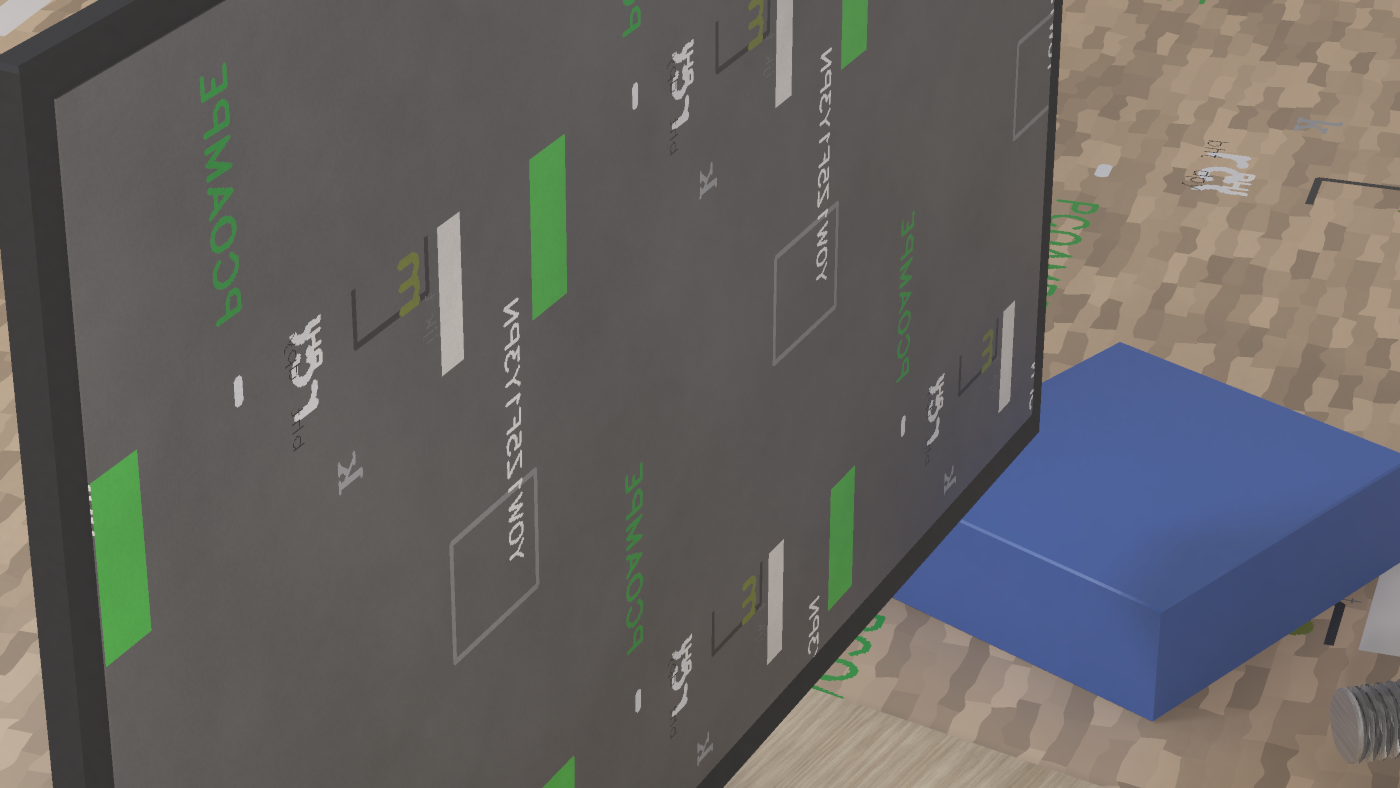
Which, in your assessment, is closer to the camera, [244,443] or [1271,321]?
[244,443]

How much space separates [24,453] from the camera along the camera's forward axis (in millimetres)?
654

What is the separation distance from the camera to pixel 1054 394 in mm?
1305

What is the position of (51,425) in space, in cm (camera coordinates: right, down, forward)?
(-11.9, 0.6, 64.8)

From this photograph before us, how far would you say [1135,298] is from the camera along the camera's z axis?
1478 mm

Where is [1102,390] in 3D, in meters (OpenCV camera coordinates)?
(0.149, -0.001, 1.308)

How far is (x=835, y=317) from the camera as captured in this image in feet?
3.231

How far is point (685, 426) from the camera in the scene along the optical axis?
2.977 feet

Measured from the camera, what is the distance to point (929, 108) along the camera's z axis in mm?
1016

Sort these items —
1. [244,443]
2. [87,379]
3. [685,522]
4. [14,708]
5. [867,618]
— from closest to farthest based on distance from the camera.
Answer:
[87,379]
[244,443]
[685,522]
[867,618]
[14,708]

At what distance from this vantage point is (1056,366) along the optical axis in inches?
56.00

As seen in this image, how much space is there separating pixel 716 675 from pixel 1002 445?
209 millimetres

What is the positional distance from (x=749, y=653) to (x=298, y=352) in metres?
0.288

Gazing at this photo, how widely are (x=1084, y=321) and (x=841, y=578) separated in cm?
44.9

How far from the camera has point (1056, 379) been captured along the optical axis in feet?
4.318

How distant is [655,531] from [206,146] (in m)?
0.258

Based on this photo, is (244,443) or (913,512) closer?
(244,443)

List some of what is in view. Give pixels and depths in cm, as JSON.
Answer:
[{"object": "box", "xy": [1162, 532], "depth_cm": 121.5}]
